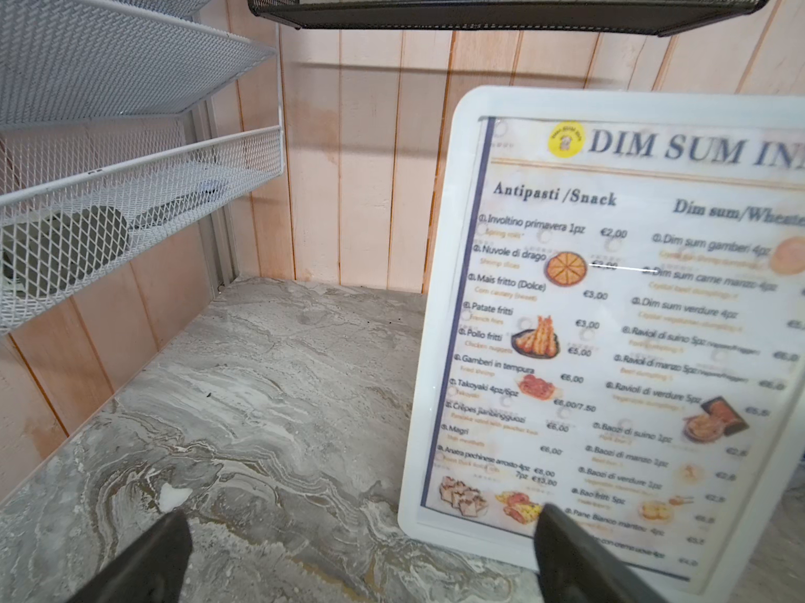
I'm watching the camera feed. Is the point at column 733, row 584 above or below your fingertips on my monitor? below
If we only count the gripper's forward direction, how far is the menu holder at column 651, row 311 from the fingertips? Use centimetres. 7.4
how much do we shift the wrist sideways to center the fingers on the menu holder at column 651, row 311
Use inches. right: 4.9
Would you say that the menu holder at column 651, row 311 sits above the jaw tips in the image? yes
